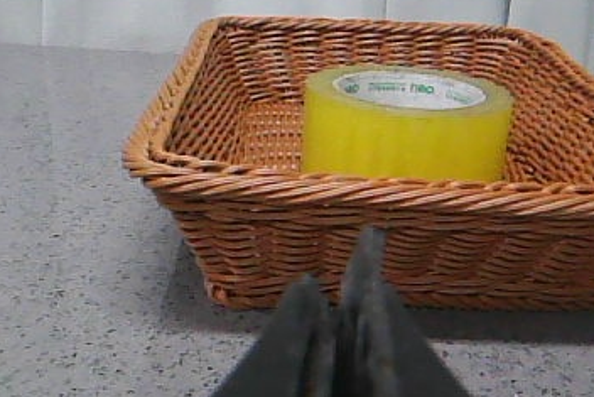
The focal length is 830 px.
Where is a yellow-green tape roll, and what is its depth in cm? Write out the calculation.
Location: (377, 122)
Endpoints: (303, 117), (509, 128)
Size in pixels = √((509 − 303)² + (128 − 117)²) = 206 px
Real size ≈ 10.5 cm
Distance = focal length × real size / size in pixels = 830 × 10.5 / 206 = 42.3 cm
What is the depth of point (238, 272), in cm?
32.2
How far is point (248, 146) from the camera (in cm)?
51.0
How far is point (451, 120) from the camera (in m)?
0.395
